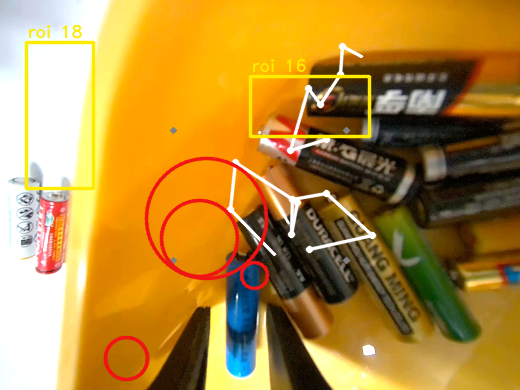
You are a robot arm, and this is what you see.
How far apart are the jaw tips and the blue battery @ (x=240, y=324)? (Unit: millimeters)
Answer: Approx. 8 mm.
